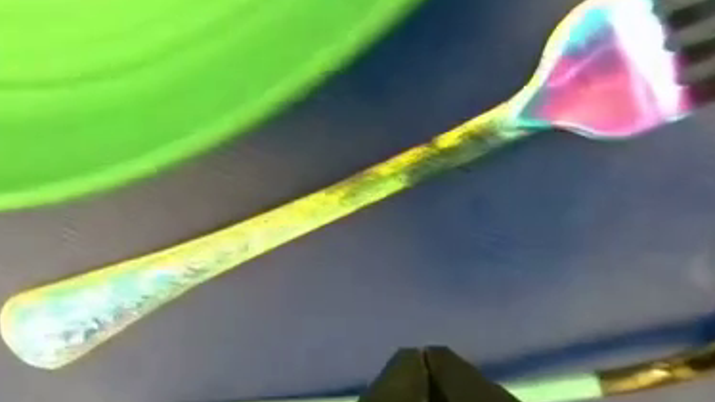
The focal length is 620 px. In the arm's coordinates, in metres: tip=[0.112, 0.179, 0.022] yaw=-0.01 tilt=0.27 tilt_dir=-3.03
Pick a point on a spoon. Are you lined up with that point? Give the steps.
Spoon: pixel (584, 378)
Spot straight below the gripper: (443, 301)
Error right in the picture ~ 0.031 m
Error up in the picture ~ -0.015 m
Picture right, in the arm's axes = (cos(yaw), sin(yaw)) = (cos(-0.01), sin(-0.01)) = (1.000, -0.010)
Picture up, in the arm's axes = (-sin(yaw), cos(yaw)) = (0.010, 1.000)
Move = error right * picture right + error up * picture up = 0.031 * (1.000, -0.010) + (-0.015) * (0.010, 1.000) = (0.031, -0.015) m
Target = tip + move = (0.112, 0.179) + (0.031, -0.015) = (0.143, 0.164) m
Distance to move = sqrt(0.031**2 + (-0.015)**2) = 0.034 m
Lined up (within 0.02 m)? 0.034 >= 0.02, so no
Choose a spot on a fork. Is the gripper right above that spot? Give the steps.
Fork: pixel (375, 177)
Spot straight below the gripper: (443, 301)
Error right in the picture ~ -0.015 m
Error up in the picture ~ 0.027 m
Picture right, in the arm's axes = (cos(yaw), sin(yaw)) = (cos(-0.01), sin(-0.01)) = (1.000, -0.010)
Picture up, in the arm's axes = (-sin(yaw), cos(yaw)) = (0.010, 1.000)
Move = error right * picture right + error up * picture up = -0.015 * (1.000, -0.010) + 0.027 * (0.010, 1.000) = (-0.015, 0.027) m
Target = tip + move = (0.112, 0.179) + (-0.015, 0.027) = (0.097, 0.206) m
Distance to move = sqrt((-0.015)**2 + 0.027**2) = 0.031 m
Lined up (within 0.02 m)? 0.031 >= 0.02, so no
